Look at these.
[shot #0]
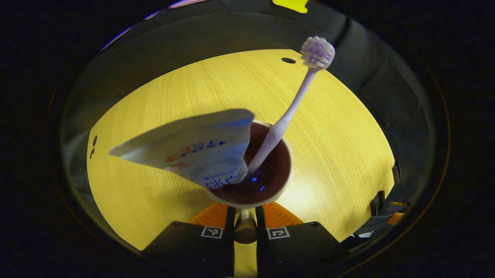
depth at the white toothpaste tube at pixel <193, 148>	48 millimeters
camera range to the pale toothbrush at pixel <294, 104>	78 millimeters
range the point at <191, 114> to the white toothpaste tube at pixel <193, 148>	228 millimeters
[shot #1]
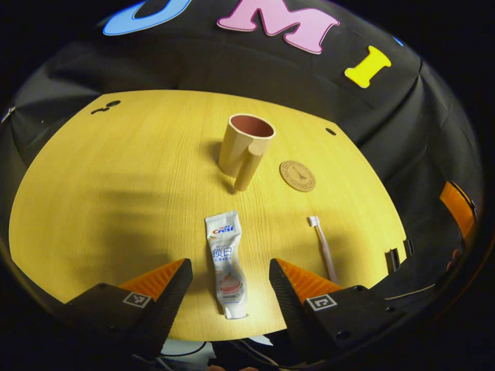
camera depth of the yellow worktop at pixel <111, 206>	191 millimeters
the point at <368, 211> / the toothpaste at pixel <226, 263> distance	417 millimeters
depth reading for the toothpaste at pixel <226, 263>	183 millimeters
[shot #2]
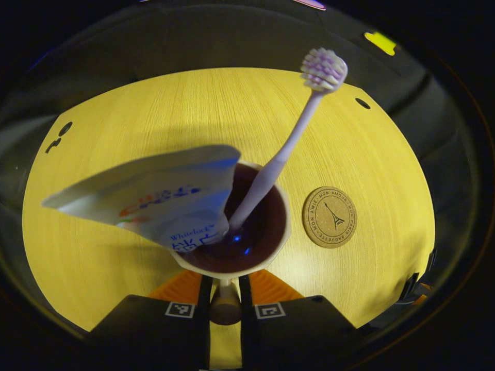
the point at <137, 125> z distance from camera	223 millimeters
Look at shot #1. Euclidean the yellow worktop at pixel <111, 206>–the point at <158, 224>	90 millimeters
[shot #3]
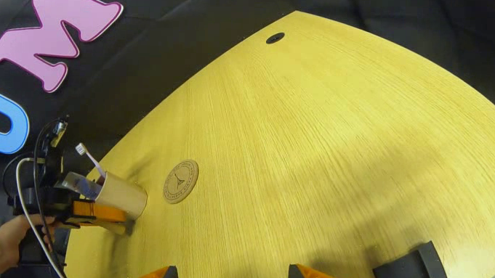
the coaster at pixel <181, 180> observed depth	386 millimeters
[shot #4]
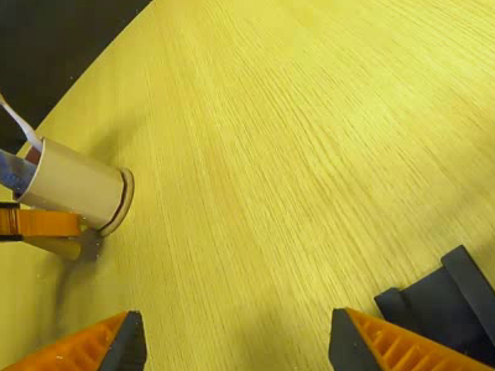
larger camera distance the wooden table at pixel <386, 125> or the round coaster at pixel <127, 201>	the round coaster
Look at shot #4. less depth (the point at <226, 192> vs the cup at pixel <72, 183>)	the point at <226, 192>
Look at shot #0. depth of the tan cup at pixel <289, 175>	92 millimeters
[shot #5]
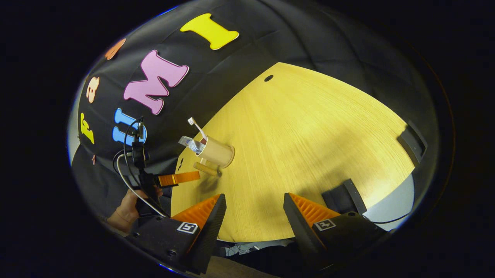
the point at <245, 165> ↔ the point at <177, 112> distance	598 millimeters
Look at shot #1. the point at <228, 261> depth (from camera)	185 millimeters
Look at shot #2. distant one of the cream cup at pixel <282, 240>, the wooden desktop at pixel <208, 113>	the wooden desktop
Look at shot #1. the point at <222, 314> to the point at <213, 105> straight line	588 millimeters
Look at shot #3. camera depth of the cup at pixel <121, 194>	380 millimeters
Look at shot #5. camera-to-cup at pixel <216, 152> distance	366 millimeters
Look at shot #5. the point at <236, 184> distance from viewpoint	320 millimeters
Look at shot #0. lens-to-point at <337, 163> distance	199 millimeters
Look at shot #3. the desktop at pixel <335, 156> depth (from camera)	240 millimeters
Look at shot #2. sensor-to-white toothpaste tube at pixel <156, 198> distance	44 millimeters
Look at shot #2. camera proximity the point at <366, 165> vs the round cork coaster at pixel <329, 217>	the round cork coaster at pixel <329, 217>
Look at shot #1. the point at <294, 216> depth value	288 millimeters
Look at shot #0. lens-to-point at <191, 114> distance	242 millimeters
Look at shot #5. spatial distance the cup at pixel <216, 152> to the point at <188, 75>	507 millimeters
